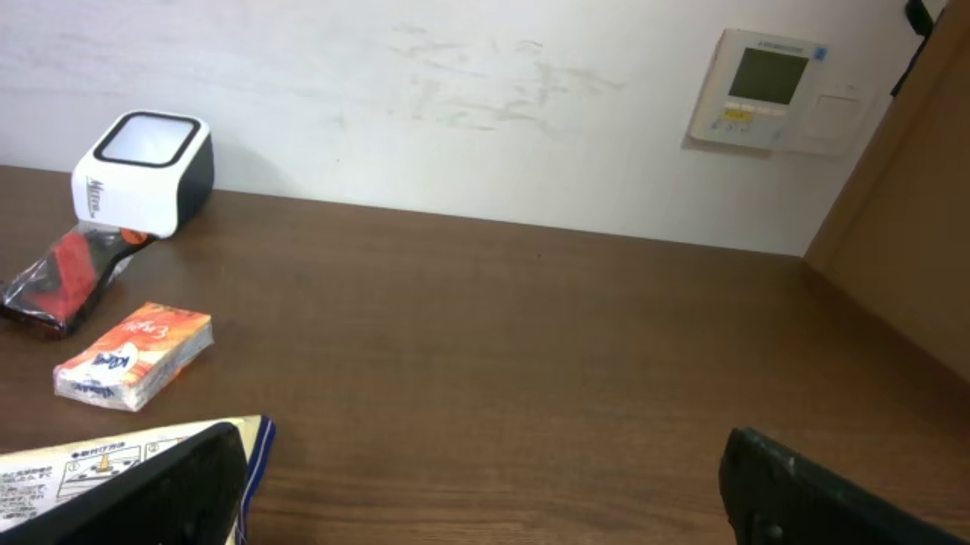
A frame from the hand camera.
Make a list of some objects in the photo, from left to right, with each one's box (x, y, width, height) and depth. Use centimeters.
1. red and black package: [0, 223, 155, 115], 34.6 cm
2. orange tissue pack: [53, 303, 161, 109], 29.6 cm
3. white barcode scanner: [71, 111, 143, 127], 44.7 cm
4. white wall thermostat: [690, 29, 138, 121], 59.8 cm

